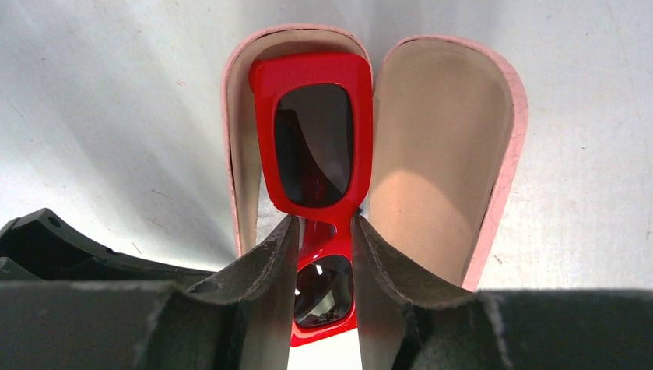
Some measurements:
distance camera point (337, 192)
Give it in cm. 13.3
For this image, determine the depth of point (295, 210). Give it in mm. 131
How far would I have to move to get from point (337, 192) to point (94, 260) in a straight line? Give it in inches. 5.4
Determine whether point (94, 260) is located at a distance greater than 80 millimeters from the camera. yep
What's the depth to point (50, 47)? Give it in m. 0.186
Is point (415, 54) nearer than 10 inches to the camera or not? yep
